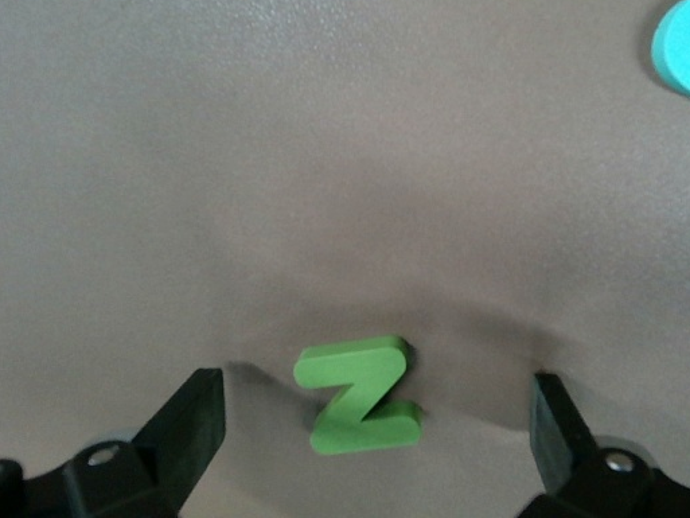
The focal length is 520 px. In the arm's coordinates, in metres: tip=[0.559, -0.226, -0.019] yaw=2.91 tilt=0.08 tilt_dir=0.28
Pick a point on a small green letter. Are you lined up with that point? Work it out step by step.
Small green letter: at (369, 366)
Where the gripper would land: (377, 398)
Error right in the picture ≈ 0.001 m
Error up in the picture ≈ 0.020 m
Picture right, in the arm's axes = (cos(yaw), sin(yaw)) = (cos(2.91), sin(2.91)) = (-0.973, 0.230)
Picture up, in the arm's axes = (-sin(yaw), cos(yaw)) = (-0.230, -0.973)
Move = error right · picture right + error up · picture up = 0.001 · (-0.973, 0.230) + 0.020 · (-0.230, -0.973) = (-0.006, -0.019) m
Target = tip + move = (0.559, -0.226) + (-0.006, -0.019) = (0.553, -0.245) m
Distance to move = √((-0.006)² + (-0.019)²) = 0.01992 m
Lined up (within 0.02 m)? 0.01992 < 0.02, so yes
